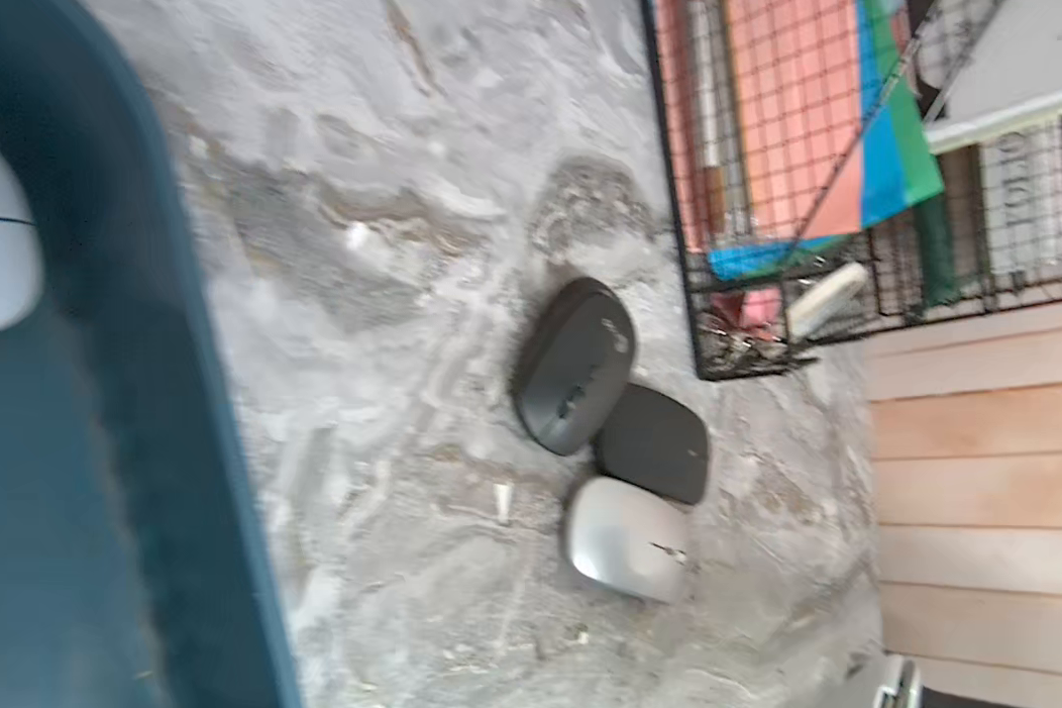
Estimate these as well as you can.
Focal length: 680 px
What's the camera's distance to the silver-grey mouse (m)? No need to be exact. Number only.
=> 0.38
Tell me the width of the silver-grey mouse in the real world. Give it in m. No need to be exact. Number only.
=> 0.05
